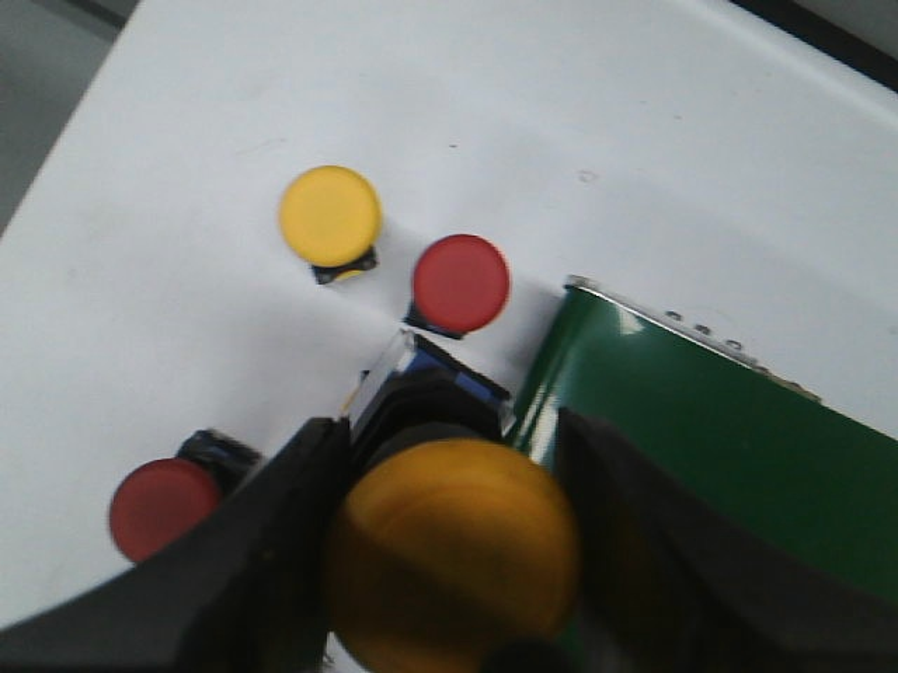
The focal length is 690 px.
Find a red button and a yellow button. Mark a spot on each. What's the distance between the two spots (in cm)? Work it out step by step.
Red button: at (170, 494), depth ≈ 24.4 cm
Yellow button: at (329, 206), depth ≈ 25.7 cm
Gap in the image plane ≈ 11.6 cm
Depth gap = 25.7 - 24.4 = 1.3 cm
Distance = √(gap in the image plane² + depth gap²) = √(11.6² + 1.3²) = 11.7 cm
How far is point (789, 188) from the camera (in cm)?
35.9
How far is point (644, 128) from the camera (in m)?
0.352
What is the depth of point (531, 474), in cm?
10.3
